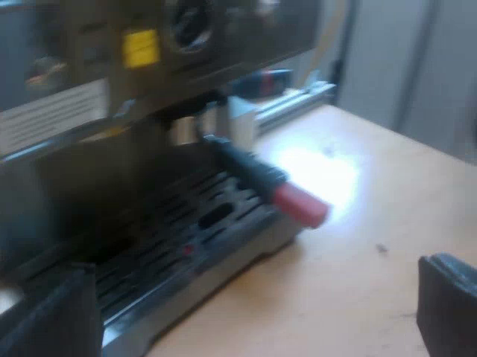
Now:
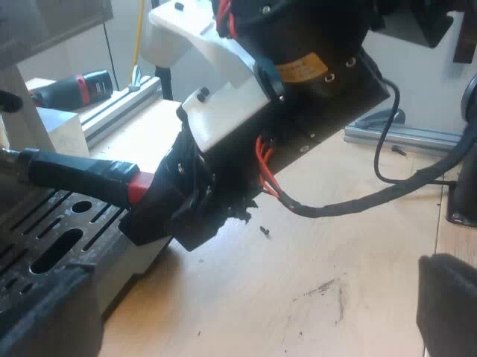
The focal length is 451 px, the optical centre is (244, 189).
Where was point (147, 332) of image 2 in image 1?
[262, 298]
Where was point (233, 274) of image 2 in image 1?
[342, 278]
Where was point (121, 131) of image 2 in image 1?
[286, 126]
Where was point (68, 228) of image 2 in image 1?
[226, 201]
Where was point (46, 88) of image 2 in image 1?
hidden
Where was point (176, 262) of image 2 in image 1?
[298, 251]
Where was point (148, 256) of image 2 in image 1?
[279, 240]
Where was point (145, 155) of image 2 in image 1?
[300, 153]
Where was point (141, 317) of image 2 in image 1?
[261, 285]
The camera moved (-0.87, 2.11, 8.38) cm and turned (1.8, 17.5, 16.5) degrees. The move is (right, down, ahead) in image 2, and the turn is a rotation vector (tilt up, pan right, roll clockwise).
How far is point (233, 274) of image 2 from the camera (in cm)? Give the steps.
In image 1: (342, 278)
Lens distortion: small
Corrected for the turn = (342, 278) rotated by (-1.8, -17.5, -16.5) degrees = (227, 279)
Shift in x = 227 - 233 = -6 px, too small to triangulate
Estimated depth ≈ 43.3 cm
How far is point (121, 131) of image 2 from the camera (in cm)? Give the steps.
In image 1: (286, 126)
Lens distortion: small
Corrected for the turn = (286, 126) rotated by (-1.8, -17.5, -16.5) degrees = (130, 150)
Shift in y = 150 - 131 = 19 px
Pixels from centre = 150 - 189 = -39 px
Depth = (focal length × move down - pixels from centre × move ahead) / shift = (451 × 2.11 - (-39) × 8.38) / 19 = (951.61 - (-326.82)) / 19 = 1278.43 / 19 = 67.3 cm
